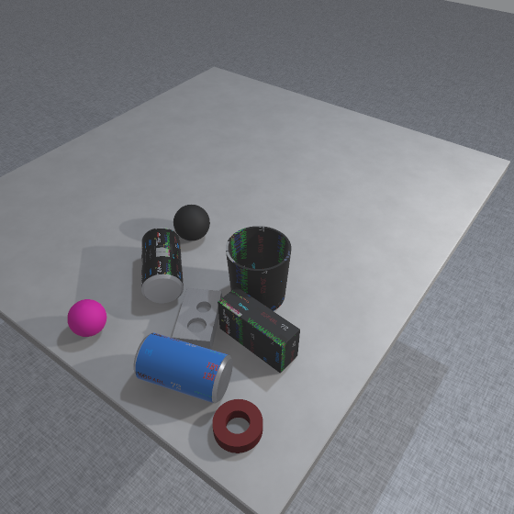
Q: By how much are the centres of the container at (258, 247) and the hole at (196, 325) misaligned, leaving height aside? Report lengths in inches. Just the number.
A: 5.0
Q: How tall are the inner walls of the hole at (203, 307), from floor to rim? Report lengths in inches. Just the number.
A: 0.4
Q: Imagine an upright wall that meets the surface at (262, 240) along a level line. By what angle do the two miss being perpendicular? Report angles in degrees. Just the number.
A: 87
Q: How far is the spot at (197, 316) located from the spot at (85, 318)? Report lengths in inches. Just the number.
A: 6.4
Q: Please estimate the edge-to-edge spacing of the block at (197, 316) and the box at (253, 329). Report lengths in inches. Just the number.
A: 0.2
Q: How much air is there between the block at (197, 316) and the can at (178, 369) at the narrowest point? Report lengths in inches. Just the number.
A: 0.4
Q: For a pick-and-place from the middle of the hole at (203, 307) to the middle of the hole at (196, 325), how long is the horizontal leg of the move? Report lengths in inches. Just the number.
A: 1.4
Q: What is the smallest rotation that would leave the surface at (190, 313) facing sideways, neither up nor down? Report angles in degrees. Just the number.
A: 89
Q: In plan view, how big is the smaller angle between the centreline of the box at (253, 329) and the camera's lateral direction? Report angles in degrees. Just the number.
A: 41
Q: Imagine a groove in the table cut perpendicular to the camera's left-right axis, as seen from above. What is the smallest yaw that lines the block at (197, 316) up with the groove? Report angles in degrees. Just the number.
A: 7
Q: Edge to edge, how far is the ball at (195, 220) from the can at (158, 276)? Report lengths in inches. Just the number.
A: 0.6
